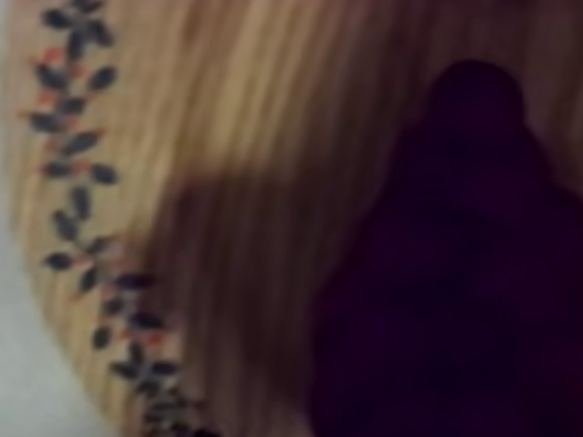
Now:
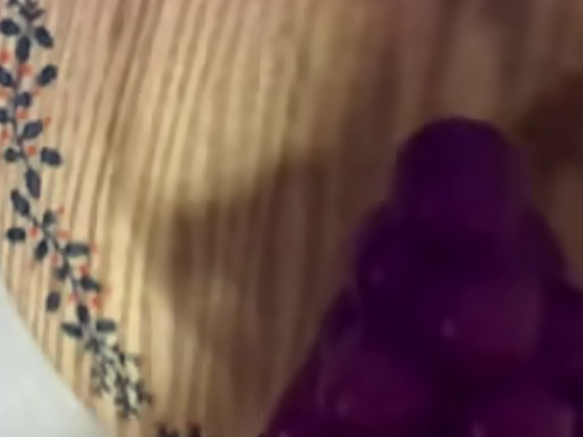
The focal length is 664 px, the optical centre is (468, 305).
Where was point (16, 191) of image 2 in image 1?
[60, 211]
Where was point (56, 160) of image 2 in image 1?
[111, 178]
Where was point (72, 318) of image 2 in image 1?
[123, 358]
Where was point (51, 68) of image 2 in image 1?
[109, 70]
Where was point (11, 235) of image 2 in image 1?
[53, 261]
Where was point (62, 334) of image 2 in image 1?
[110, 374]
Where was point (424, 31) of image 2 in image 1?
[556, 59]
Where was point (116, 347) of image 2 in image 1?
[175, 391]
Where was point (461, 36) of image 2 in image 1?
out of view
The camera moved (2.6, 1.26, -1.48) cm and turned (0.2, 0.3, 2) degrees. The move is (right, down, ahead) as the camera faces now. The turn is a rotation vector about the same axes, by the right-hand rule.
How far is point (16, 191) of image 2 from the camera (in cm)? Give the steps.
In image 1: (60, 211)
Lens distortion: too large to triangulate
Depth: about 15.0 cm
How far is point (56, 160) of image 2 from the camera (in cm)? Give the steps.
In image 1: (111, 178)
Lens distortion: too large to triangulate
Depth: about 14.9 cm
